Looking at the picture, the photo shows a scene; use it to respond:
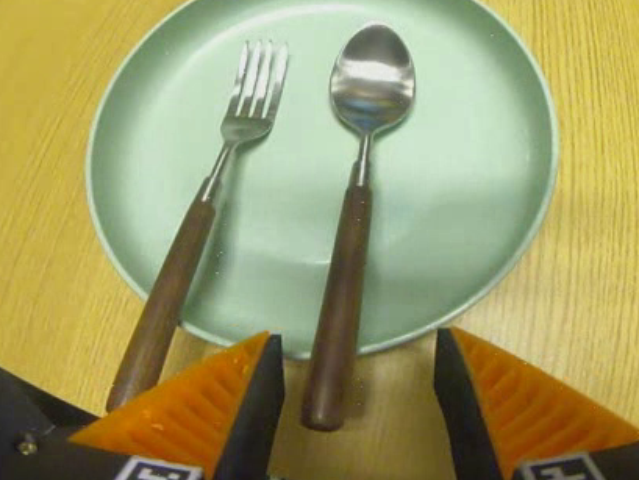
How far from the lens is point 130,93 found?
25.8 cm

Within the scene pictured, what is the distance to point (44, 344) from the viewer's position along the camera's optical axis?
0.26 meters

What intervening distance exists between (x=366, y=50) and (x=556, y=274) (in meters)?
0.17

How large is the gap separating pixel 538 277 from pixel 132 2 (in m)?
0.34

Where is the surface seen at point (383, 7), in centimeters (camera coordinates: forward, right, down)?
(26.4, 3.6, -15.2)

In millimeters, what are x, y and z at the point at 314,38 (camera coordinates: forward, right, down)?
(268, -4, -130)

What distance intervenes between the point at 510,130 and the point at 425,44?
75 millimetres

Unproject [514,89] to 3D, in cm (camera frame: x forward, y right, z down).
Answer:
(23.7, 10.0, -8.5)

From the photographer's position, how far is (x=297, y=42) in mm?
269

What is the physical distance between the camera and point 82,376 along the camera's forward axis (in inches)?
9.85

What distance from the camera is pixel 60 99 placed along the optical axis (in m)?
0.31

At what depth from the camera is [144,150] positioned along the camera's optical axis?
262 mm

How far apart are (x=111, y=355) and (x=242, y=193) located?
0.402ft

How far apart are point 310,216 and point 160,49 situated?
0.460ft

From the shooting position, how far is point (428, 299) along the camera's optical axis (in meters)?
0.22

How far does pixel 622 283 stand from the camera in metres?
0.23

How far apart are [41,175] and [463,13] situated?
0.28 meters

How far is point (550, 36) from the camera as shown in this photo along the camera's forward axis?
10.40 inches
